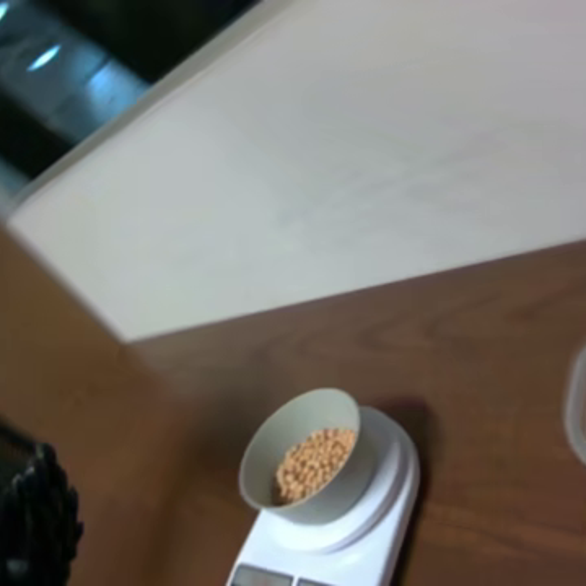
can u tell if the scale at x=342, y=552 is left or right of gripper
A: left B: right
B
How far to go forward till I'm level with the scale?
A: 400 millimeters B: 221 millimeters C: 122 millimeters D: 67 millimeters
B
How far forward must the end effector still travel before its fingertips come level with the bowl at x=321, y=409?
A: 155 millimeters B: 227 millimeters C: 332 millimeters D: 487 millimeters
C
Please report the left/right offset of the bowl at x=321, y=409 from the gripper. In millimetres, please. A rough figure will do.
right: 5 millimeters
From what the wrist cam shows, up or down to be dead-on the scale?
A: down B: up
A
